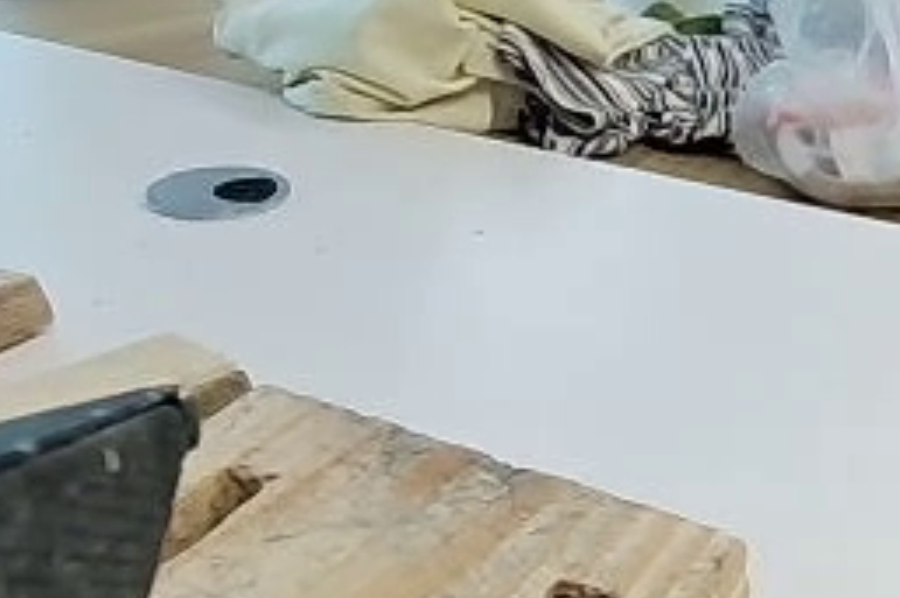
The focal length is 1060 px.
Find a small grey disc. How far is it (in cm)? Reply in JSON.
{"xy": [197, 194], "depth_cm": 45.7}
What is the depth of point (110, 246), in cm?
40.7
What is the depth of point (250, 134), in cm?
52.9
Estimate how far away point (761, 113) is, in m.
0.54
